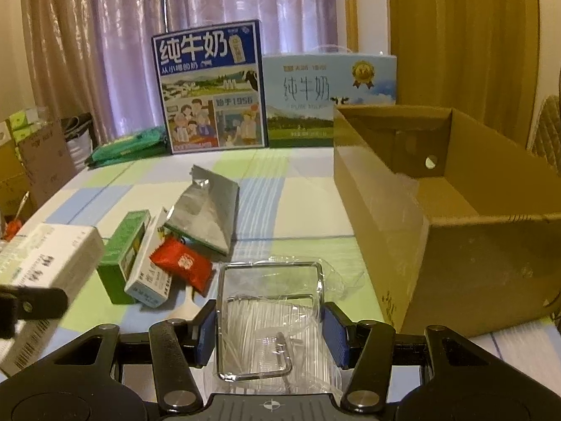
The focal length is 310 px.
The side of the image the red packet at <172, 256> must move toward to reach the large cardboard box at <472, 237> is the right.
the depth move for the large cardboard box at <472, 237> to reach the red packet at <172, 256>, relative to the camera, is farther
